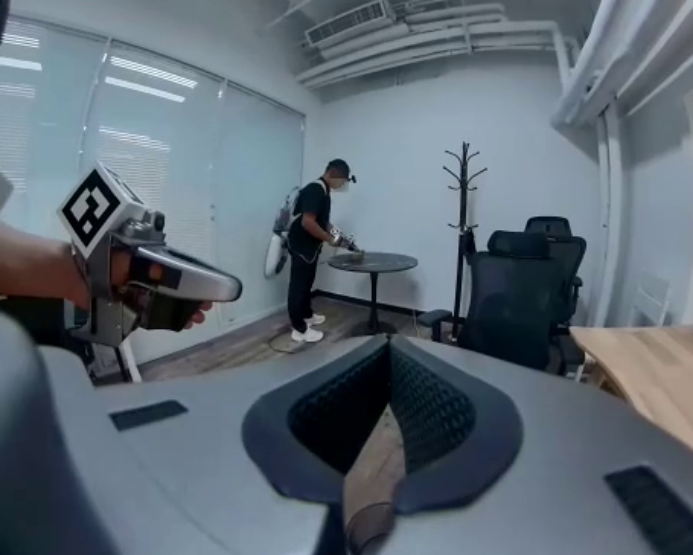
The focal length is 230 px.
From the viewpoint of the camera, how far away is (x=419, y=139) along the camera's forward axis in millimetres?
1959

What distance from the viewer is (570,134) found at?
117.4cm

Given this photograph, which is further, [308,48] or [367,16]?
[308,48]

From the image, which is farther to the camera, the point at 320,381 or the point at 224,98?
the point at 224,98

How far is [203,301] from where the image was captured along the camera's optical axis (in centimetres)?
21.5

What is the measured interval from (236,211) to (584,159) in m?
3.279

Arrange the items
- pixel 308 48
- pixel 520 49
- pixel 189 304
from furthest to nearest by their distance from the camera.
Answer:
pixel 308 48
pixel 520 49
pixel 189 304

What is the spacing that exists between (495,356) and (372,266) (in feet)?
3.504

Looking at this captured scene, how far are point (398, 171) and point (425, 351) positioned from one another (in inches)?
94.61

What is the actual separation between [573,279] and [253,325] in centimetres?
276.1

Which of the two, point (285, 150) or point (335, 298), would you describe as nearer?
point (285, 150)

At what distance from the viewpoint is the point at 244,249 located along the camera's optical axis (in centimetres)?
223.6

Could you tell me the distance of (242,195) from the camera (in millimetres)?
2098

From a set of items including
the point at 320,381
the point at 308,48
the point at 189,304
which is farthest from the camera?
the point at 308,48

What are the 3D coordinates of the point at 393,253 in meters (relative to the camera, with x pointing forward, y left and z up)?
(2.208, -0.457, 0.224)

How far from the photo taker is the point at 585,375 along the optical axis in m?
1.102

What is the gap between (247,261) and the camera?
90.26 inches

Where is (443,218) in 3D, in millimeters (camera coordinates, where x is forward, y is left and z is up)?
(2029, -937, 549)

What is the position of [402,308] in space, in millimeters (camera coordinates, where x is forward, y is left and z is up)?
(2566, -621, -364)

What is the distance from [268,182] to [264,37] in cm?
159.2

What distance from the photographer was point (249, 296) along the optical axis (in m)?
2.368

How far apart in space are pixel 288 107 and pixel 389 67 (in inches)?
48.30

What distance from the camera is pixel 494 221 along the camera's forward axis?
176.8 centimetres
